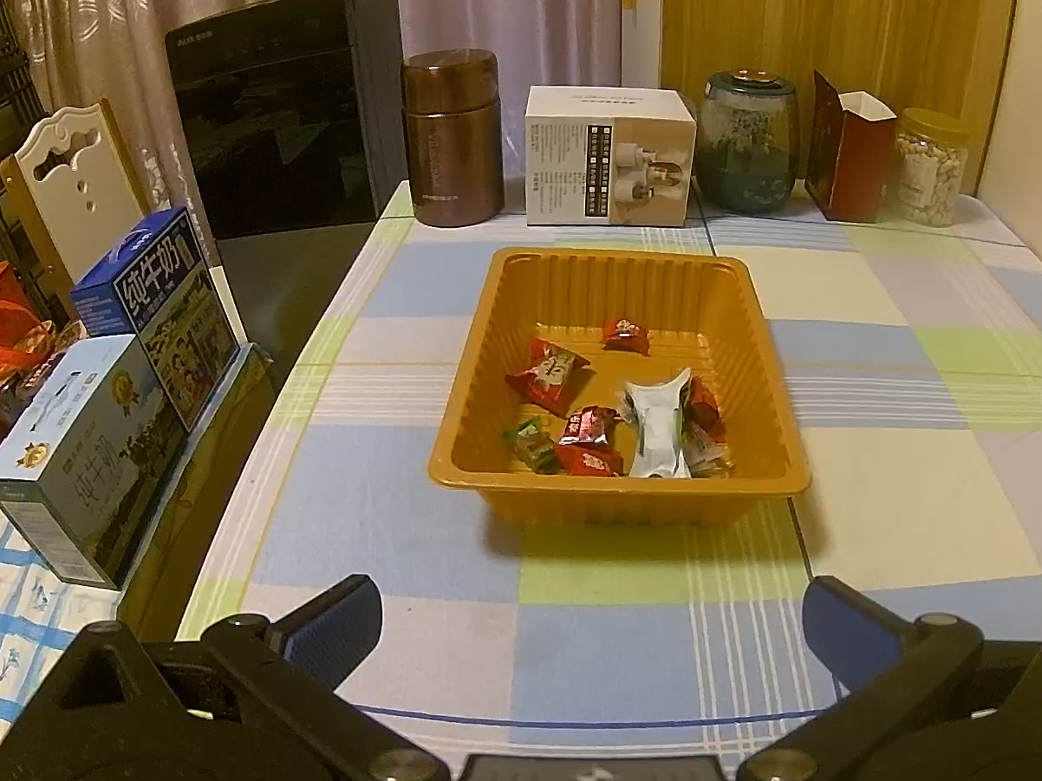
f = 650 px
### Edge to edge, how wide is the tray? Reply in plain English.
The tray: about 8.3 in.

### How do the red carton seen at <853, 127> and the tray compare, which is closer to the camera? Reply in plain English.
It looks like the tray is nearer.

